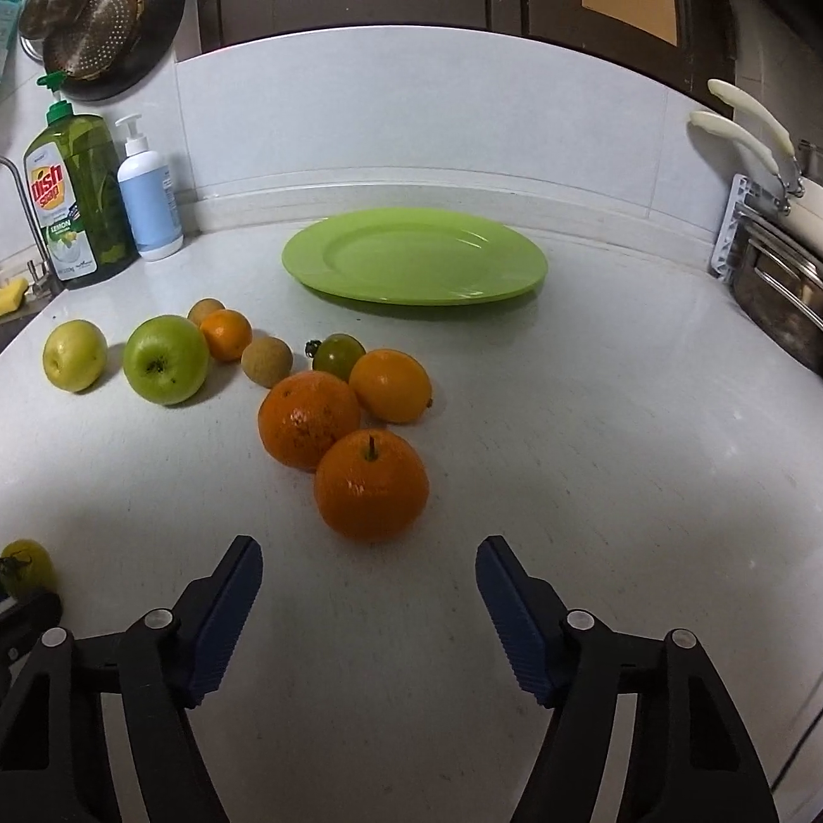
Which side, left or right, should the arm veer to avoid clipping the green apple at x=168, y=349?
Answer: right
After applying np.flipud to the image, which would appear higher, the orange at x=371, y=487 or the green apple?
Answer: the orange
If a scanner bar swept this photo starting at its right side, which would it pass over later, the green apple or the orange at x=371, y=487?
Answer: the green apple
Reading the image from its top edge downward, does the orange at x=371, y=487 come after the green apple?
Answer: yes
